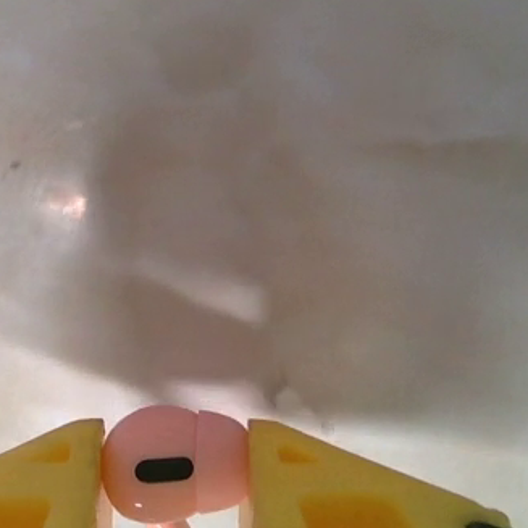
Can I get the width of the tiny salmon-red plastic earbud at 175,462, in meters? 0.02 m
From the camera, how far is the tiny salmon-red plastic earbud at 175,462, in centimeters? 8 cm
